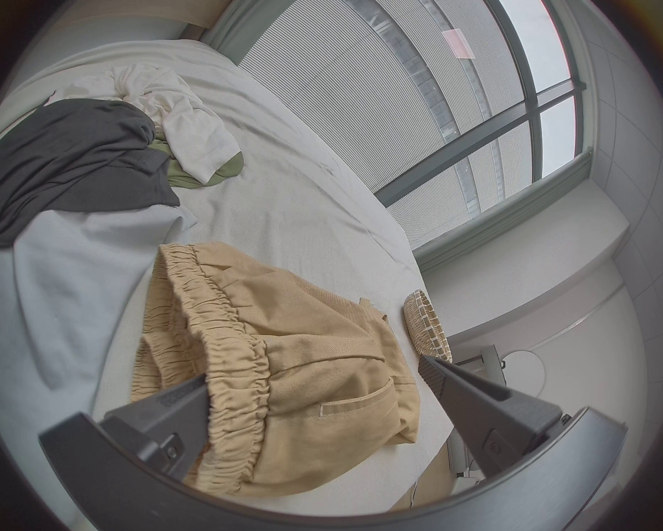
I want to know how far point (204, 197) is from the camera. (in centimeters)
Close to 21.4 cm.
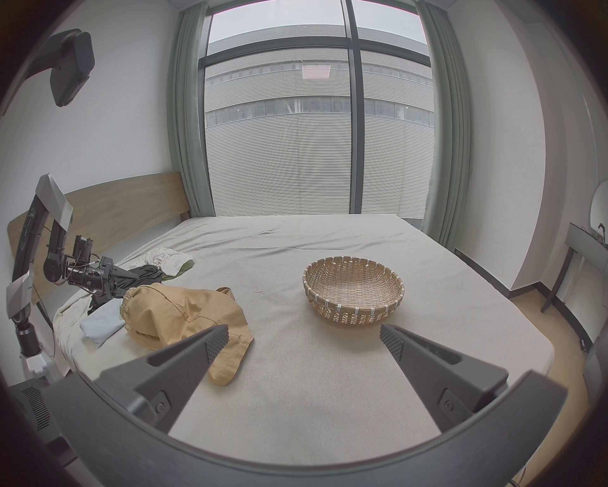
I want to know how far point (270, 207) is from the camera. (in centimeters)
Close to 150.5 cm.
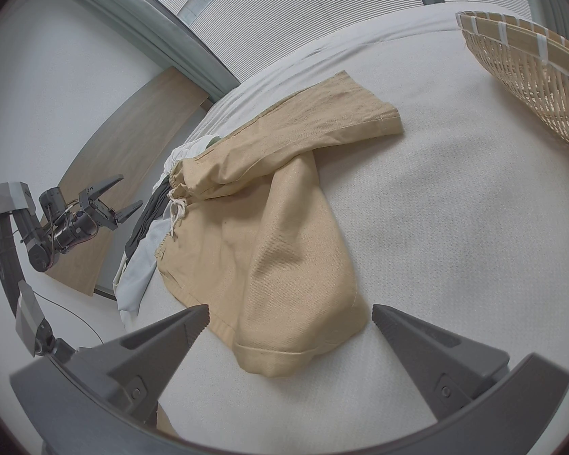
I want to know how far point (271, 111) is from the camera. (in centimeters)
Close to 33.0 cm.
